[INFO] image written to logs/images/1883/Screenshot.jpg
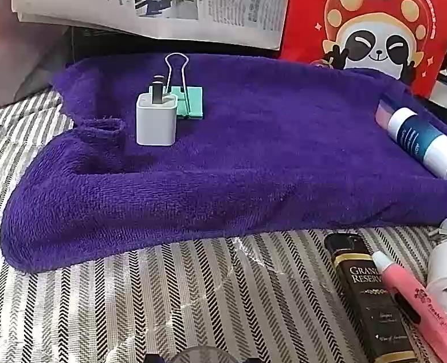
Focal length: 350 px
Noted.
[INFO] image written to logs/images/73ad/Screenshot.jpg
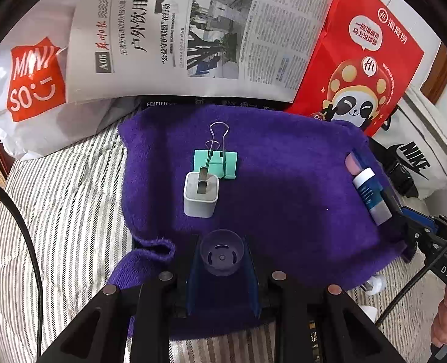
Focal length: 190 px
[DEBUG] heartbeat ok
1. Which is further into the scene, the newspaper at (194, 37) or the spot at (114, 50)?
Of the pair the newspaper at (194, 37) and the spot at (114, 50), the one farther out is the newspaper at (194, 37).
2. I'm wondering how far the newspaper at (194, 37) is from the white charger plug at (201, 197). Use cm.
Between the white charger plug at (201, 197) and the newspaper at (194, 37), the distance is 15.7 cm.
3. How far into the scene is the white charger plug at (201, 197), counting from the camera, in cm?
Measured from the camera, the white charger plug at (201, 197) is 13.7 cm away.
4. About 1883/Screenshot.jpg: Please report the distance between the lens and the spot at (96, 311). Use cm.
Measured from the camera, the spot at (96, 311) is 12.8 cm away.
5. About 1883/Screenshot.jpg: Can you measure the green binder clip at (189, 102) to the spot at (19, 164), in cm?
The vector from the green binder clip at (189, 102) to the spot at (19, 164) has a length of 13.2 cm.
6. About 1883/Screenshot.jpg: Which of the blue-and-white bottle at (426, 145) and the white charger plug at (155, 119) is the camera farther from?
Out of the blue-and-white bottle at (426, 145) and the white charger plug at (155, 119), the one further from the camera is the blue-and-white bottle.
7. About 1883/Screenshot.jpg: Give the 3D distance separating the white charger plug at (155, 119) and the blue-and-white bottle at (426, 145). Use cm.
The direct distance between the white charger plug at (155, 119) and the blue-and-white bottle at (426, 145) works out to 22.0 cm.
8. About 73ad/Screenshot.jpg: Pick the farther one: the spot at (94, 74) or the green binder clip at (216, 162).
Comparing how far the spot at (94, 74) and the green binder clip at (216, 162) are from the camera, the farther is the green binder clip at (216, 162).
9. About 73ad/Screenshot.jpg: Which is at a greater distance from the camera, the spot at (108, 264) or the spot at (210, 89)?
Of the spot at (108, 264) and the spot at (210, 89), the more distant from the viewpoint is the spot at (210, 89).
